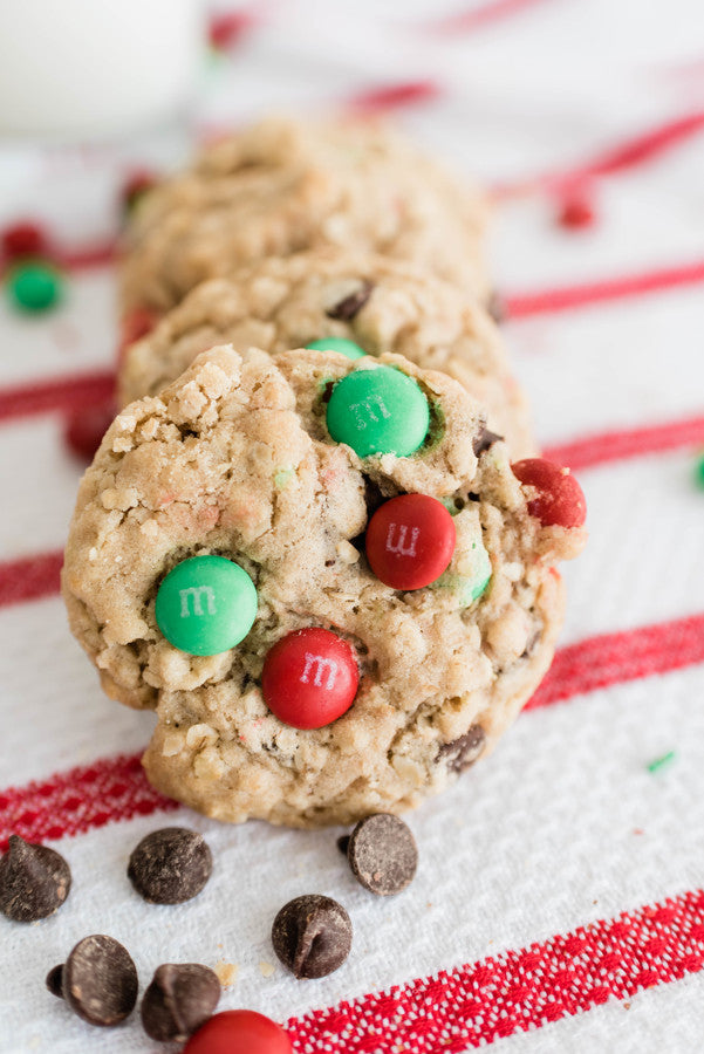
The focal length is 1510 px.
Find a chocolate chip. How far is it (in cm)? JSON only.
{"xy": [100, 980], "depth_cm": 18.7}
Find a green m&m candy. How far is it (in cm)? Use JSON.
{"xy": [378, 412], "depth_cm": 19.7}
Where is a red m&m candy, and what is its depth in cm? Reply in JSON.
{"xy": [309, 678], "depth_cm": 19.4}
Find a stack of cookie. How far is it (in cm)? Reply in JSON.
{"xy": [315, 484], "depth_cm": 19.7}
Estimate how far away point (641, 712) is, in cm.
22.5
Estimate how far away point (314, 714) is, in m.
0.195
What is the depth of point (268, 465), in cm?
19.6
